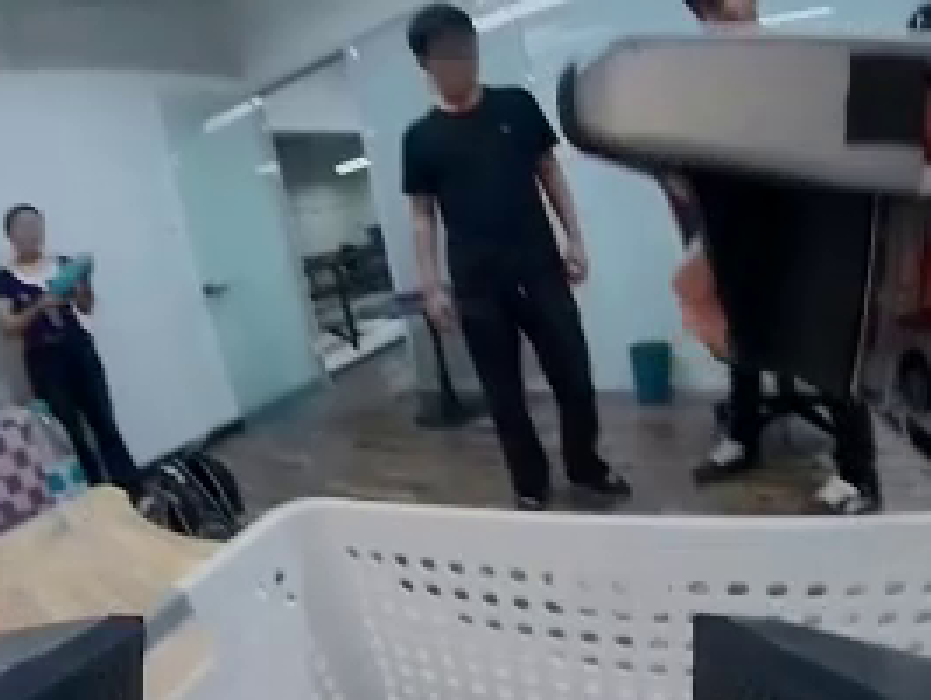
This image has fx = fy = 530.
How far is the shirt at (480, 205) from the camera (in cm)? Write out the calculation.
True size ~ 57.8 cm
Opposite edges: (477, 103), (483, 285)
Size in the image = sqrt((483 - 477)**2 + (285 - 103)**2) = 182 px
Depth = focal length * true size / size in the image = 530 * 57.8 / 182 = 168.3 cm
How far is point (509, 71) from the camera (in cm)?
259.6
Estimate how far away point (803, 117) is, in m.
0.095
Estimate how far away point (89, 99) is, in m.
2.548
